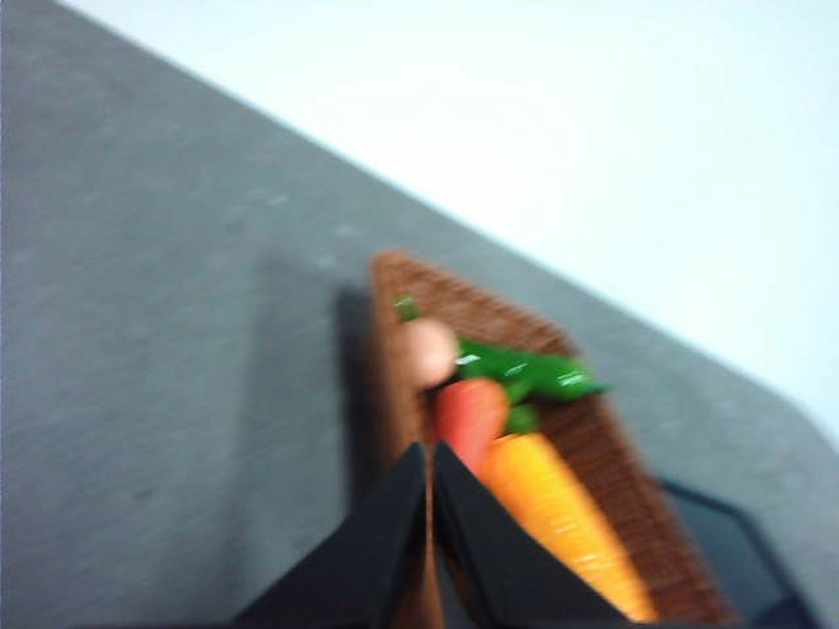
Q1. Lateral shift needed to align the end effector with the brown wicker basket near (584, 431)? In m, please. Tell me briefly.
A1. 0.110 meters to the right, approximately.

Q2. does the tool need to go right to center on the green pepper near (540, 374)
A2. Yes.

Q3. How far left or right of the fingertips is the carrot near (469, 418)? In m, please. Answer in a sentence.
A3. That's 0.023 meters to the right.

Q4. Can you tell how far the carrot near (469, 418) is from the camera? In m, please. Tell me briefly.
A4. Roughly 0.350 meters.

Q5. How far ahead of the fingertips, along the approach axis, is the brown wicker basket near (584, 431)? In m, please. Tell me briefly.
A5. Around 0.266 meters to go.

Q6. what depth is the green pepper near (540, 374) at
In m, please. Tell me briefly.
A6. Estimated at 0.434 meters.

